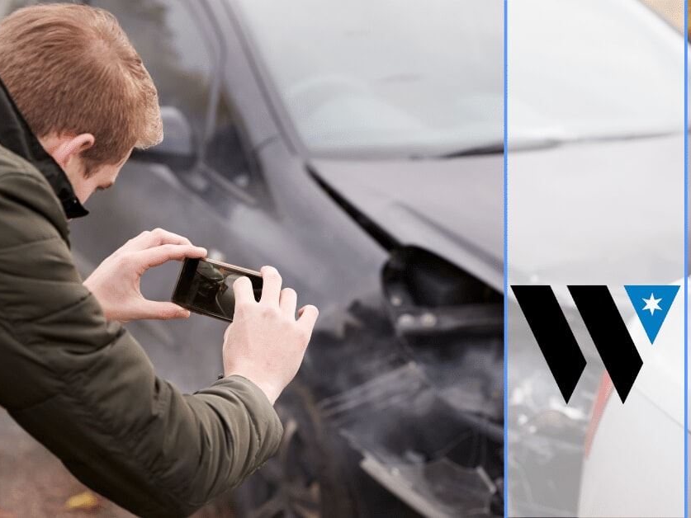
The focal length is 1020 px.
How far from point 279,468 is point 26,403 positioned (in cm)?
135

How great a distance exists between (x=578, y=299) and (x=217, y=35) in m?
1.18

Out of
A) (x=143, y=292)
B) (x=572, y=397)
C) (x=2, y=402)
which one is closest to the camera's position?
(x=2, y=402)

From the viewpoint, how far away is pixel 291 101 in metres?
2.56

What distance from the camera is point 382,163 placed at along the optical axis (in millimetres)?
2499

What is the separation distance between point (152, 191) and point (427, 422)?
1.02m

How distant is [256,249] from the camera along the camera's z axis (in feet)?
7.93

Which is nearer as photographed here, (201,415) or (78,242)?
(201,415)

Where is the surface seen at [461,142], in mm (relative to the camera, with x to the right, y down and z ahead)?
(293, -294, 2591)

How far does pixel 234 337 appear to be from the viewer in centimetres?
133

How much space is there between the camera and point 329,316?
228 cm

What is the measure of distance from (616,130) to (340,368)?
99 centimetres

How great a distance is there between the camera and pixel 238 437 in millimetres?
1218

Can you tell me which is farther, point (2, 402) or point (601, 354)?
point (601, 354)

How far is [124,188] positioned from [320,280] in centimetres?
79

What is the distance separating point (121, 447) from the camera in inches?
44.1

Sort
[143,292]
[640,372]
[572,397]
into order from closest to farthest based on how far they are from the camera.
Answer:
[640,372] < [572,397] < [143,292]

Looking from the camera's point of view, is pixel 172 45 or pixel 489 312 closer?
pixel 489 312

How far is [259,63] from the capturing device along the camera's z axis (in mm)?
2593

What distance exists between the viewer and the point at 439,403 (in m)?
2.17

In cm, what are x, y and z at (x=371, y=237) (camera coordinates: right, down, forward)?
(6, -5, 227)

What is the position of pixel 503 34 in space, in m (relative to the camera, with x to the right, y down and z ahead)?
(0.43, -0.61, 2.79)

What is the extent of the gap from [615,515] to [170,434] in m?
0.89
